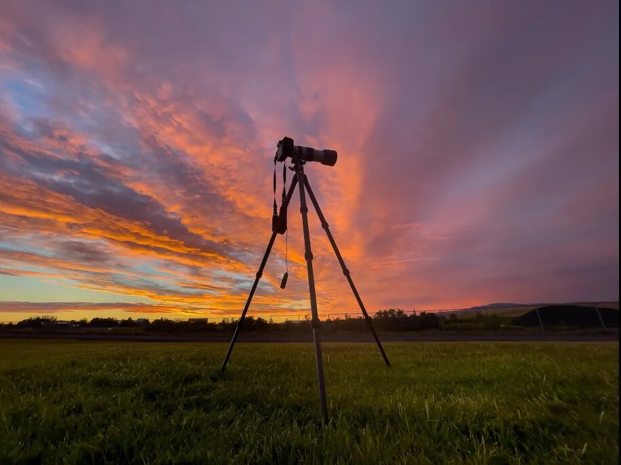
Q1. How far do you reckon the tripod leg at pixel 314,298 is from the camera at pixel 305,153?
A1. 2.8 feet.

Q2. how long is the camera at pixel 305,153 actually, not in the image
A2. 1.1 feet.

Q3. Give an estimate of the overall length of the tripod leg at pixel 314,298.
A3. 3.9 feet.

